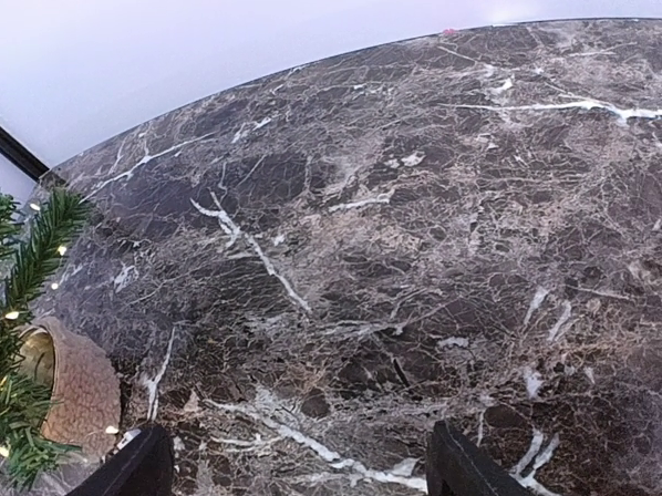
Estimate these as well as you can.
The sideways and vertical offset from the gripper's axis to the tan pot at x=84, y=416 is 0.139 metres to the left and 0.094 metres down.
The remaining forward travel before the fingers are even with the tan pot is 0.078 metres.
